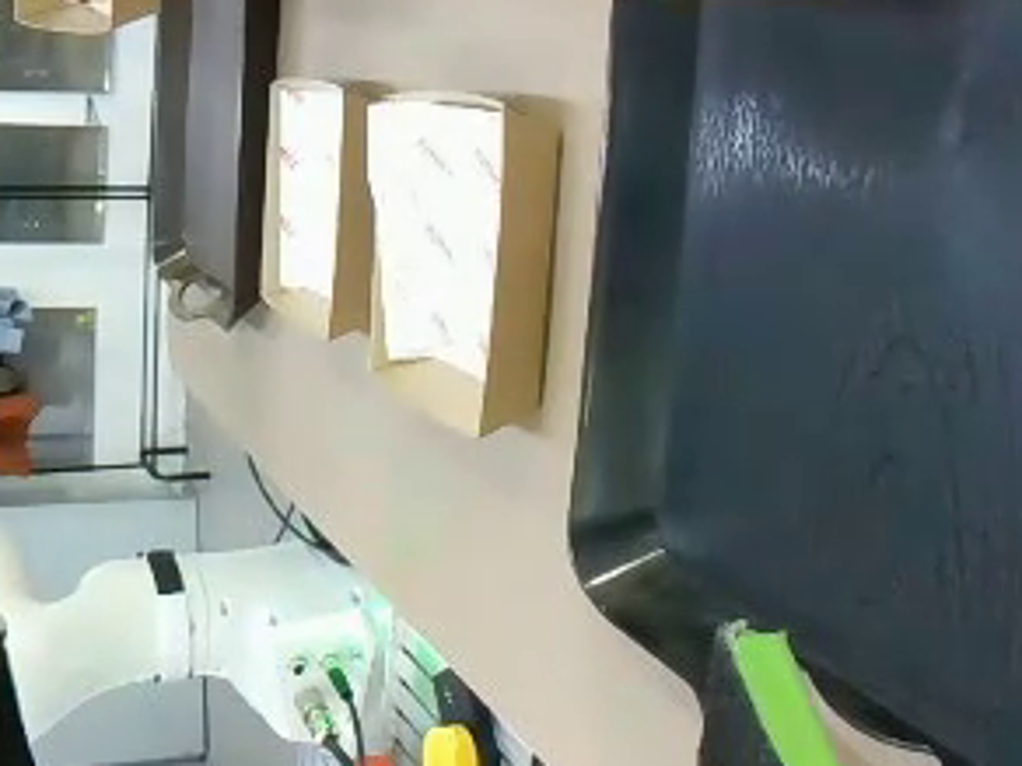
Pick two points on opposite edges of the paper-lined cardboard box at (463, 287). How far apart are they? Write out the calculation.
Actual size ≈ 15.1 cm
Edge pixels: (463, 96), (463, 431)
Apparent size = 431 − 96 = 335 px
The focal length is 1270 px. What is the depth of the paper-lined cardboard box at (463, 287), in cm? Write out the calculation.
Depth = focal length × actual size ÷ apparent size = 1270 × 15.1 ÷ 335 = 57.2 cm
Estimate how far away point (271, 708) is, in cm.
109.2
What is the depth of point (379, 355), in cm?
64.6
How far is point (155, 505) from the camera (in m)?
4.687
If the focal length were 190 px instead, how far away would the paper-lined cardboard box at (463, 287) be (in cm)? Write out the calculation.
Depth = focal length × actual size ÷ apparent size = 190 × 15.1 ÷ 335 = 8.6 cm
